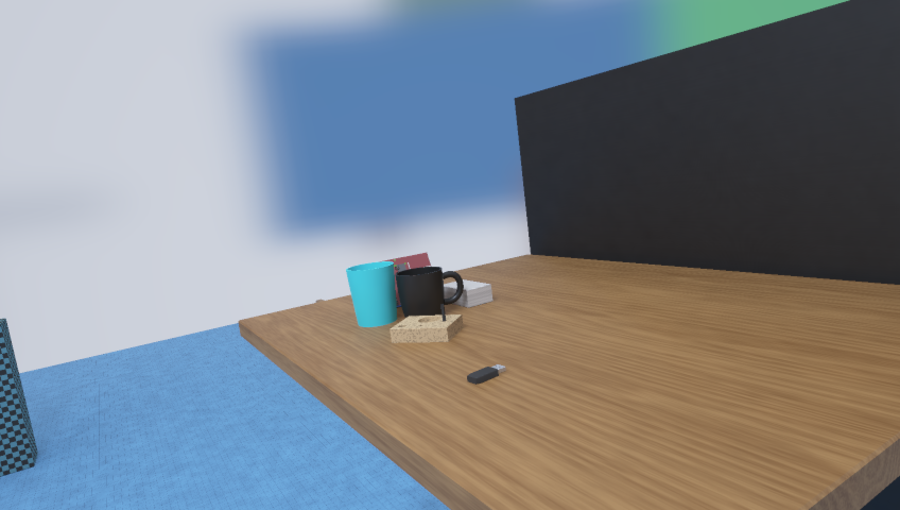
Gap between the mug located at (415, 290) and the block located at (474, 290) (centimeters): 0.7 cm
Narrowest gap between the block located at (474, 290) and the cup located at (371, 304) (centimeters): 9.3 cm
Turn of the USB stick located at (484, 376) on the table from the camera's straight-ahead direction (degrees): 53°
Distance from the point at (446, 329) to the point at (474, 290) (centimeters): 17.9 cm
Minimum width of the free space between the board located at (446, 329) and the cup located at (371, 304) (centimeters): 5.5 cm
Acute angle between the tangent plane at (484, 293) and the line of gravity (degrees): 0°
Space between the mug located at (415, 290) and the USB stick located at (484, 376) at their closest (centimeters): 25.0 cm
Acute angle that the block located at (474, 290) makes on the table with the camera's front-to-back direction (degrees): 31°
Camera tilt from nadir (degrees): 82°
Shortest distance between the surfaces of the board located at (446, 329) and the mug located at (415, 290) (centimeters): 3.4 cm
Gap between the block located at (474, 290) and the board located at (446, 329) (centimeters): 10.5 cm
